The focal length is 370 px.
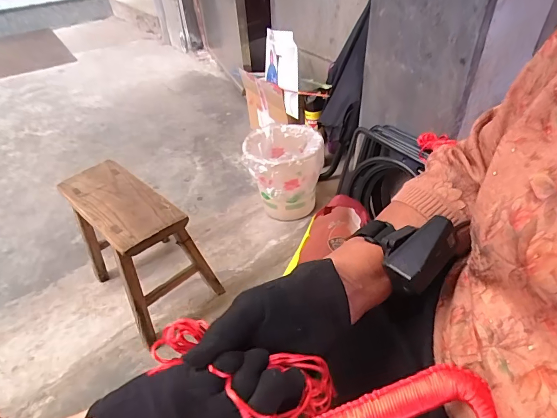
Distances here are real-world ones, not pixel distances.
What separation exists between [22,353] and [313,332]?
0.872 metres

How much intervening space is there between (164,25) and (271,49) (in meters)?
1.216

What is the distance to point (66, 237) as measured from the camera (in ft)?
3.743

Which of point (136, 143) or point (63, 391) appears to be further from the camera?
point (136, 143)

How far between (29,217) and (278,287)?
1237 millimetres

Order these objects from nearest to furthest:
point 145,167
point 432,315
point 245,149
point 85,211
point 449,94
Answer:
1. point 432,315
2. point 449,94
3. point 85,211
4. point 245,149
5. point 145,167

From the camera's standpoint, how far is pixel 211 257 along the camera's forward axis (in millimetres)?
1035

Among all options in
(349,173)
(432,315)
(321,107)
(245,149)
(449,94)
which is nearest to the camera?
(432,315)

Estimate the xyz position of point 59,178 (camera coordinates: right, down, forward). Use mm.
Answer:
(-796, -111, 1379)

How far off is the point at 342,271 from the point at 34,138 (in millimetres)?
1638

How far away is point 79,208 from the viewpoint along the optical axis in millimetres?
804

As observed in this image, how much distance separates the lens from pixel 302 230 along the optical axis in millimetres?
1082

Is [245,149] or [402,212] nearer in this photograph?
[402,212]

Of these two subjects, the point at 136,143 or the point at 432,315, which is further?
the point at 136,143

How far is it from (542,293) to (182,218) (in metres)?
0.652

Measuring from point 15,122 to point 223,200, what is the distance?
1.132 metres

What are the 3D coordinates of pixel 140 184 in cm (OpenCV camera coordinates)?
(-31.2, -5.5, 85.0)

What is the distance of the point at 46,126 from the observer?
1625 mm

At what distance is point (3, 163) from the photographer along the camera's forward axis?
1.449m

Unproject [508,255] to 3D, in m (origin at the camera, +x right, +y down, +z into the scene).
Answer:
(0.138, 0.028, 0.214)

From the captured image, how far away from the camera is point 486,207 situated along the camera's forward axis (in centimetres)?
23.4

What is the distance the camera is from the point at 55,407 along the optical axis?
0.765 m

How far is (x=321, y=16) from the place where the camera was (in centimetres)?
117.4
